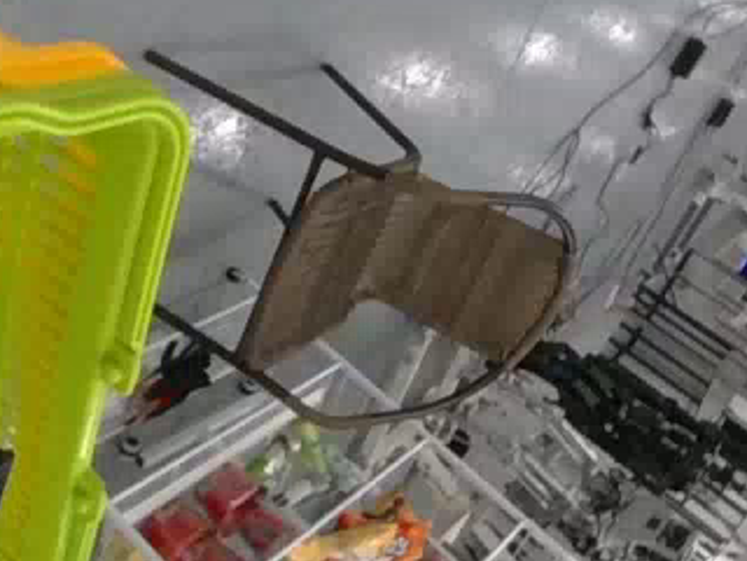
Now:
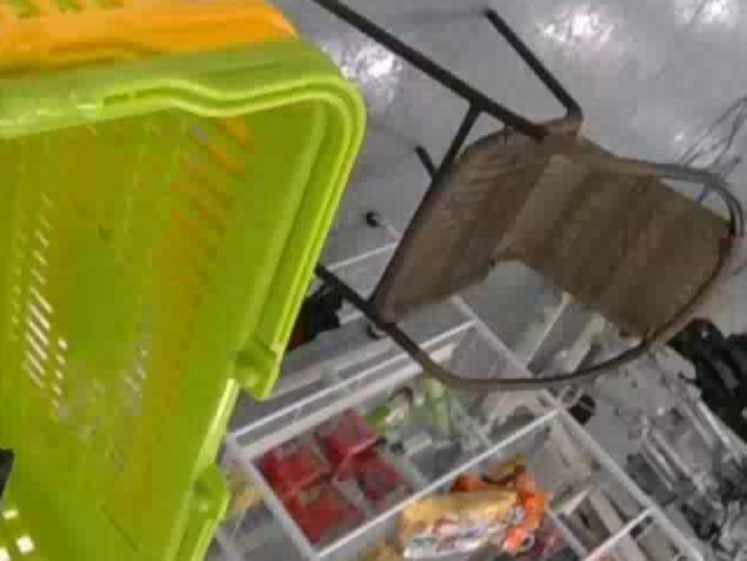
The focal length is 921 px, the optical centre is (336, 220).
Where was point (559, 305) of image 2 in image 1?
[423, 342]
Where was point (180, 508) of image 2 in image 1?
[62, 517]
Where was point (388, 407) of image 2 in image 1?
[266, 458]
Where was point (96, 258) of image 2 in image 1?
out of view
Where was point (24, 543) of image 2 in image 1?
out of view
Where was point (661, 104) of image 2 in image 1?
[497, 142]
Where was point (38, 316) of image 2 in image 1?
out of view
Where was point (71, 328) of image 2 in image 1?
out of view
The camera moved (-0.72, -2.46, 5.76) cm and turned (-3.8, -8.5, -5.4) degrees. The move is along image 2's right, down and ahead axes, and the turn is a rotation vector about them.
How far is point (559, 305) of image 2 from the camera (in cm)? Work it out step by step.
In image 1: (423, 342)
Lens distortion: small
With the camera's turn undone = (423, 342) rotated by (3.8, 8.5, 5.4) degrees = (553, 297)
Disparity in y = 297 − 305 = -8 px, too small to triangulate
Estimated depth ≈ 348.5 cm
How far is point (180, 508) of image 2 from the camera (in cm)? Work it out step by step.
In image 1: (62, 517)
Lens distortion: small
With the camera's turn undone = (62, 517) rotated by (3.8, 8.5, 5.4) degrees = (187, 423)
Disparity in y = 423 − 508 = -85 px
Pixels from centre = 423 − 220 = 203 px
Depth = (focal length × move down − pixels from centre × move ahead) ÷ disparity = (921 × (-2.46) − 203 × 5.76) ÷ (-85) = (-2265.66 − 1169.28) ÷ (-85) = -3434.94 ÷ (-85) = 40.4 cm
